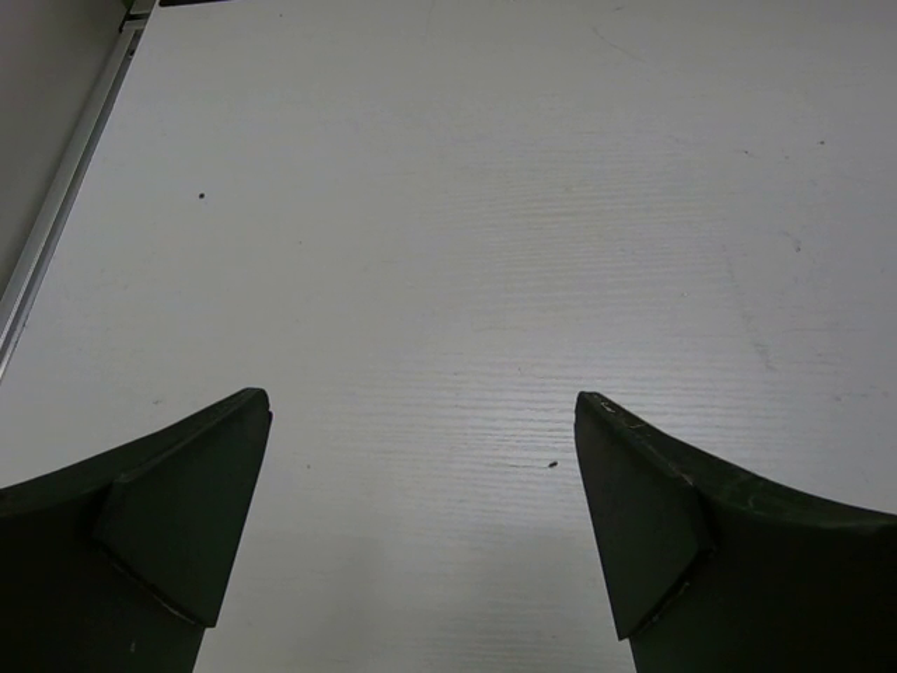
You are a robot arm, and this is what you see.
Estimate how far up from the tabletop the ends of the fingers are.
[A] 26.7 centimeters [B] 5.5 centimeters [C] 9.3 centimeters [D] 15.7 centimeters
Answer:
[C] 9.3 centimeters
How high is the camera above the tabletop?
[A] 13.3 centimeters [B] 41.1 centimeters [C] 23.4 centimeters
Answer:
[C] 23.4 centimeters
